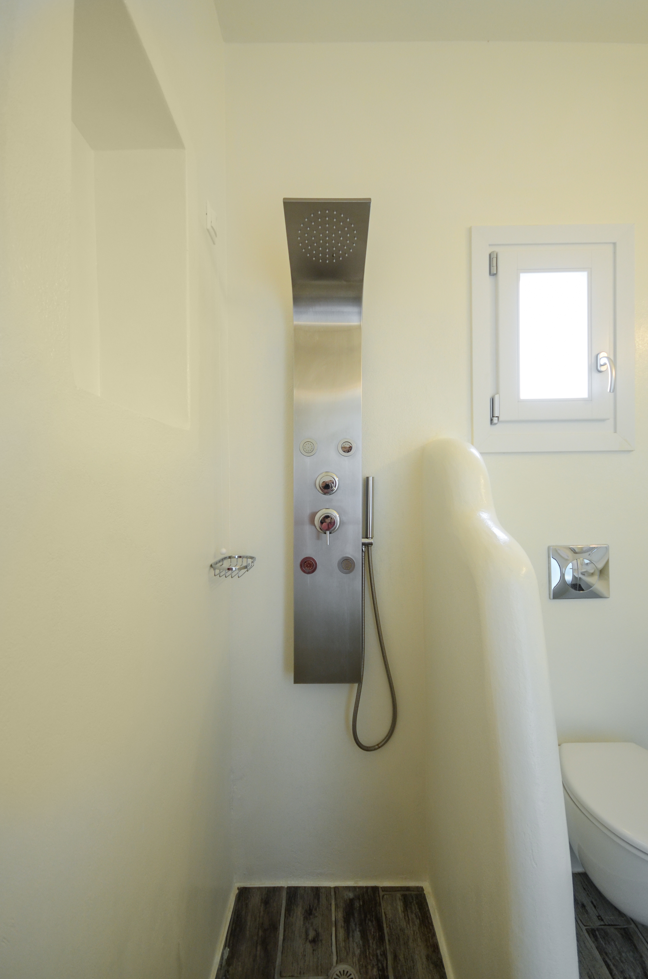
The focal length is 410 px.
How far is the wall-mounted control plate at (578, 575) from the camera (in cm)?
132.3
